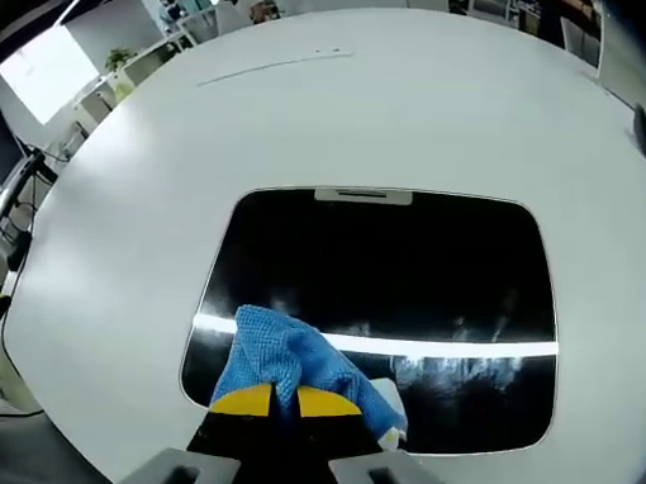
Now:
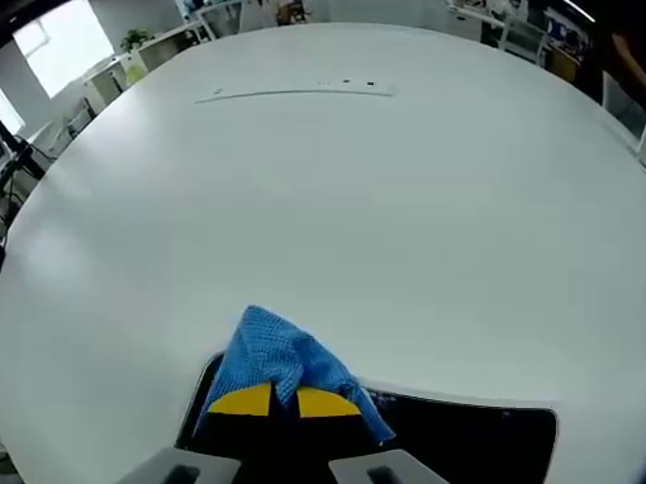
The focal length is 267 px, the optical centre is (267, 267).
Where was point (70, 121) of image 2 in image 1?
[65, 145]
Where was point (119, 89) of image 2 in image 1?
[109, 107]
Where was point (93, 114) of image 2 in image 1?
[86, 134]
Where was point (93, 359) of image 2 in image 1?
[138, 249]
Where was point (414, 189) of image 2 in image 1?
[371, 98]
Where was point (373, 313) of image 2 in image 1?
[352, 157]
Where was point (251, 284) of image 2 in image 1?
[265, 161]
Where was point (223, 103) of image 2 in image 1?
[222, 80]
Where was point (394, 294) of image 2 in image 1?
[365, 146]
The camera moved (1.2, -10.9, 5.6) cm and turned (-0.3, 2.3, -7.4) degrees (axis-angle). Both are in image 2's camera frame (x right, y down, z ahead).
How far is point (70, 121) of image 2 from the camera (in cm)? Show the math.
In image 1: (65, 145)
Lens distortion: too large to triangulate
Estimated depth ~ 311.0 cm
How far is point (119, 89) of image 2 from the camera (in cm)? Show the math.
In image 1: (109, 107)
Lens distortion: too large to triangulate
Estimated depth ~ 344.6 cm
